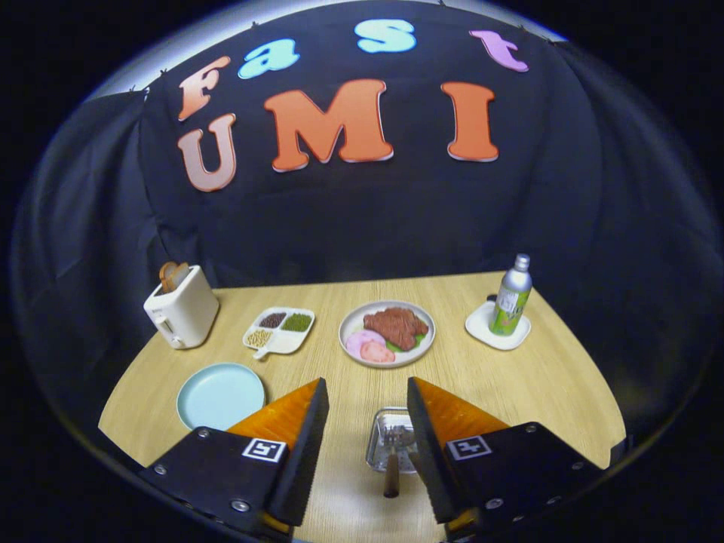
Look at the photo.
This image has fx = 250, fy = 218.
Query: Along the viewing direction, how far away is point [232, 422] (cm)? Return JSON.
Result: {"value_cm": 31.7}
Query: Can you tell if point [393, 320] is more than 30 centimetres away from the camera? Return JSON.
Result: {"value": true}
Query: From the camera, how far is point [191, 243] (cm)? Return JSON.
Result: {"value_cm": 84.3}
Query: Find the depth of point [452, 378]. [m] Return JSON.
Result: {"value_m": 0.395}
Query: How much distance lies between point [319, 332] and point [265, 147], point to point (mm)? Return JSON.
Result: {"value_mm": 633}
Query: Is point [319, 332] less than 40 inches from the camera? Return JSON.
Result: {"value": true}
